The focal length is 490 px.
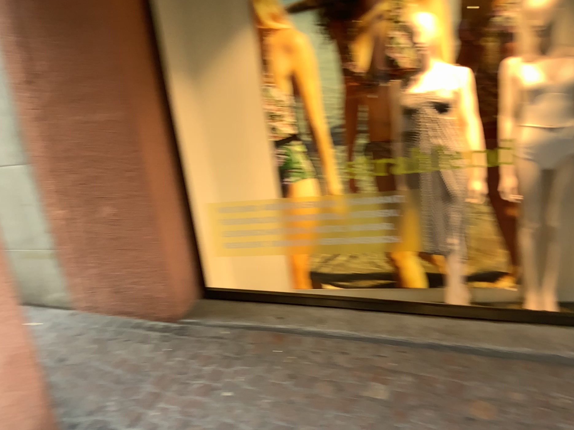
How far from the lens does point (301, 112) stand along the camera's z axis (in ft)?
10.3

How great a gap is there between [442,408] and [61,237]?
6.87 feet

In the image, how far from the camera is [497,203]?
110 inches

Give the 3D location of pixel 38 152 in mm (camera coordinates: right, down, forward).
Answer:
(-1281, -324, 2505)

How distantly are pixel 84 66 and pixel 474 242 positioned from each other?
245cm

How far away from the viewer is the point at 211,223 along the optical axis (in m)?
2.77

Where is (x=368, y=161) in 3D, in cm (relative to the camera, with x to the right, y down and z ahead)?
(51, -34, 309)

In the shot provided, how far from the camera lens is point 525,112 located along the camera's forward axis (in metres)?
2.54

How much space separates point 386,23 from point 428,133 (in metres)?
0.72

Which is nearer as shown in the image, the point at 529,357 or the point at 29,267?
the point at 529,357

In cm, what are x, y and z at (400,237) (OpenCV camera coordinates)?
(64, 13, 278)

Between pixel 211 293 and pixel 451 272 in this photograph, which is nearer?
pixel 211 293

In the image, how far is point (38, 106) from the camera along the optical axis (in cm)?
242

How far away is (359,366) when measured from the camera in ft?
7.41

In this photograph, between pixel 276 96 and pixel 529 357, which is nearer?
pixel 529 357

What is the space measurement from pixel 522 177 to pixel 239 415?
6.33 ft

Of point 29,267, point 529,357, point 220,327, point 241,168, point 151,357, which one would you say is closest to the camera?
point 529,357

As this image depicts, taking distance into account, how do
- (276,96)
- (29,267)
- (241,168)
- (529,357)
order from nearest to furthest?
1. (529,357)
2. (29,267)
3. (276,96)
4. (241,168)

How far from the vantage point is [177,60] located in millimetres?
3188

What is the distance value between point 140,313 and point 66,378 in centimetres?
54

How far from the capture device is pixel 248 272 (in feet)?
11.6

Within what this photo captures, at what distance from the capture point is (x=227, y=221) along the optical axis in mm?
2715

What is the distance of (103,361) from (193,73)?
1896 mm
